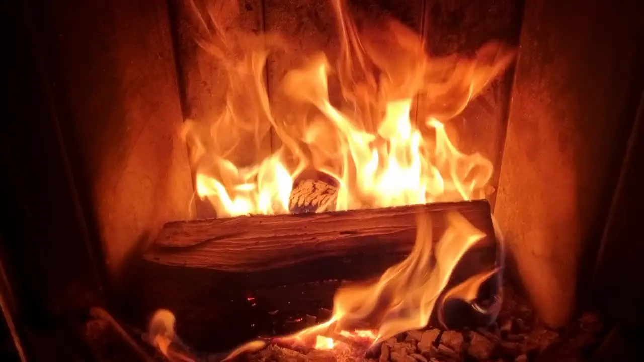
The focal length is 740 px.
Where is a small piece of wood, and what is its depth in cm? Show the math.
Position in the image: (304, 236)
Edge pixels: (144, 257), (489, 218)
Size in the image = sqrt((489 - 144)^2 + (257 - 218)^2) = 347 px
Real size: about 25.0 cm
Depth = focal length * real size / size in the image = 740 * 25.0 / 347 = 53.3 cm
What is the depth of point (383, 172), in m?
0.65
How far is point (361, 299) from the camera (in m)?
0.53
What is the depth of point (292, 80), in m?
0.63
